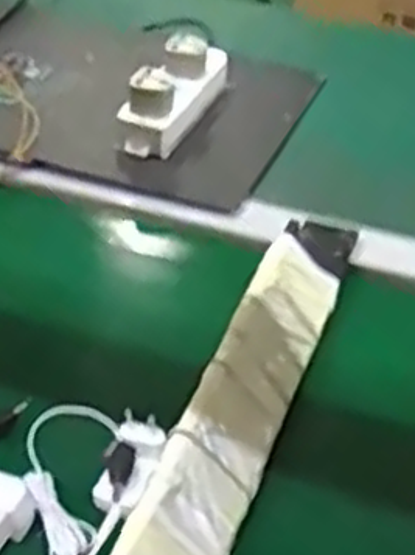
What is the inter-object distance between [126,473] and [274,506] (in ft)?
0.334

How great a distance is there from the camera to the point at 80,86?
1107 mm

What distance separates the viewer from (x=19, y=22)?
1.172 metres

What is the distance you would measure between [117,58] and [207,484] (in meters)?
0.616

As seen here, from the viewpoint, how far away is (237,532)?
0.651 m

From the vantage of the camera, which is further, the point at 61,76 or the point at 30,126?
the point at 61,76

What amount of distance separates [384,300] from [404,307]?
0.018m

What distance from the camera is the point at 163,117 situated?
97.8 cm

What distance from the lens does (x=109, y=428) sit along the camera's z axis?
67.8cm

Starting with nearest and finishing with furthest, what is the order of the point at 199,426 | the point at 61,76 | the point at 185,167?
the point at 199,426 < the point at 185,167 < the point at 61,76

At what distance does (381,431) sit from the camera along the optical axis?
27.29 inches

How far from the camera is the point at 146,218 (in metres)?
0.931

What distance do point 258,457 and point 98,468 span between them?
0.108m

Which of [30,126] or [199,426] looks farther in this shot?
[30,126]

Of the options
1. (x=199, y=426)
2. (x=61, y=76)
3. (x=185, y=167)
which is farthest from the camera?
(x=61, y=76)

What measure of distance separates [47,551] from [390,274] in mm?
384

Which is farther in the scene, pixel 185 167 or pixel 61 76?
pixel 61 76

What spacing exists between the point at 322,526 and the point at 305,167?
1.428 ft

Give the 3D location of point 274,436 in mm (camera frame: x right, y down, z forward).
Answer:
(46, 110, 703)

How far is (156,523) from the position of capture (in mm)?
602

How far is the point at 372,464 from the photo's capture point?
26.71 inches

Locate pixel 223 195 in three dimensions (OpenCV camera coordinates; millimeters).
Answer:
(14, -74, 956)

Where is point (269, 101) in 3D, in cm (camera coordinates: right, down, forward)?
(6.3, -17.7, 107.3)
